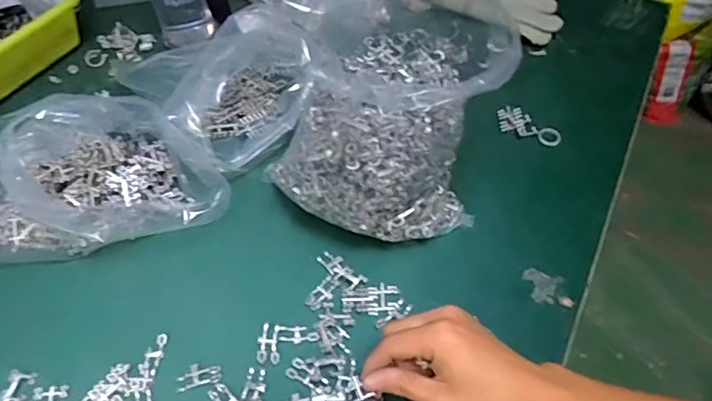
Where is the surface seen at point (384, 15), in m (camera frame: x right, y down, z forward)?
(0.036, -0.231, 0.642)

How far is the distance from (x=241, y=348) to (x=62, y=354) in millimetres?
145

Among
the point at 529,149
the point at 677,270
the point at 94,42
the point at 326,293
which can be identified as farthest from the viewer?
the point at 677,270

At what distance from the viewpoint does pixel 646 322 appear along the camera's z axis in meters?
1.084

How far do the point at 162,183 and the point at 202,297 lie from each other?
13.0 centimetres

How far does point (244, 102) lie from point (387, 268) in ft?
0.791

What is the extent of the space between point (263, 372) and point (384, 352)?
0.119 meters

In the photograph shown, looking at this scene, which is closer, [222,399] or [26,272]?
[222,399]

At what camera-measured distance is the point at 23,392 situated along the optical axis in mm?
399

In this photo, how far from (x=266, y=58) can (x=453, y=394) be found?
0.415 meters

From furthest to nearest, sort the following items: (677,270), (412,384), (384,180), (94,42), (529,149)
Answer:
(677,270), (94,42), (529,149), (384,180), (412,384)

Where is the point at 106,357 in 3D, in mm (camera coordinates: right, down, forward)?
(-202, 127, 417)

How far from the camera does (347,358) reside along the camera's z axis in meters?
0.412

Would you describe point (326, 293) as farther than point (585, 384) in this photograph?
Yes

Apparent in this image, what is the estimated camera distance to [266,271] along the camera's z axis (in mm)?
459

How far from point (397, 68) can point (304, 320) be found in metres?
0.225

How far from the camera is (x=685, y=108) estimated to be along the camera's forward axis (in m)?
1.605

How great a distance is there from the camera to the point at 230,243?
0.476 metres

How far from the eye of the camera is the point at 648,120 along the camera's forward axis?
5.538ft

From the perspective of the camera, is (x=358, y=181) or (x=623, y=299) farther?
(x=623, y=299)

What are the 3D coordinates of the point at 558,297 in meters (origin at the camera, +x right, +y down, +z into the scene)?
(0.175, 0.084, 0.443)

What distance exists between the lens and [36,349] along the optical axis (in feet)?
1.371

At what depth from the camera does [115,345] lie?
421 mm
